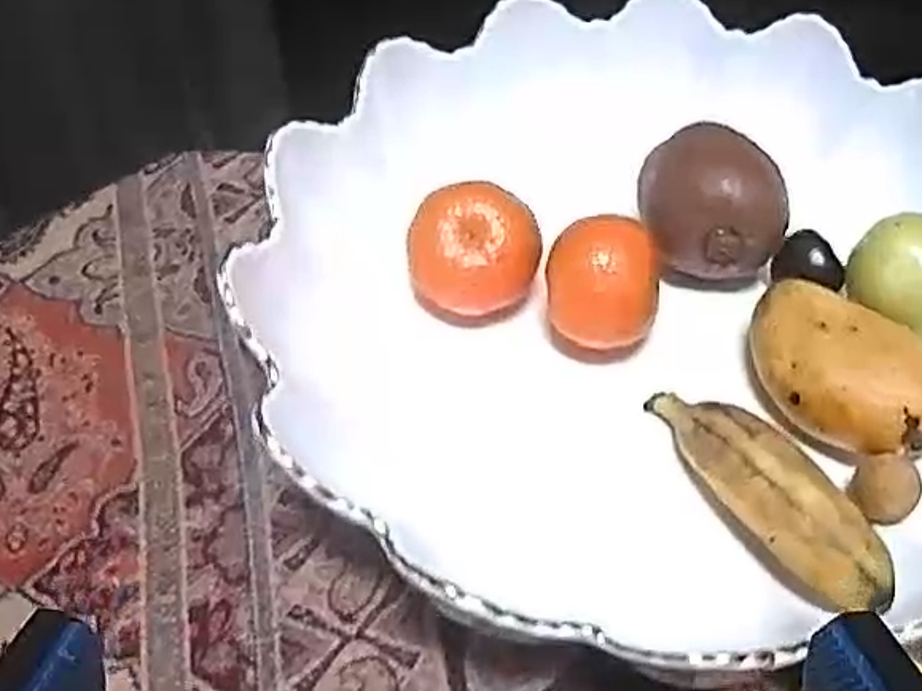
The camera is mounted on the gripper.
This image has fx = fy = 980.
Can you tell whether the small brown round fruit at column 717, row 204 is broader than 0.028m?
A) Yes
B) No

A) Yes

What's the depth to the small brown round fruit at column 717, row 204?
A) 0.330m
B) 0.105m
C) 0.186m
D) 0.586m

A) 0.330m

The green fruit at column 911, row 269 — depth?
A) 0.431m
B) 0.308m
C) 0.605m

B) 0.308m

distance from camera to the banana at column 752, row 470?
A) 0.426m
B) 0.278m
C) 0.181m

B) 0.278m

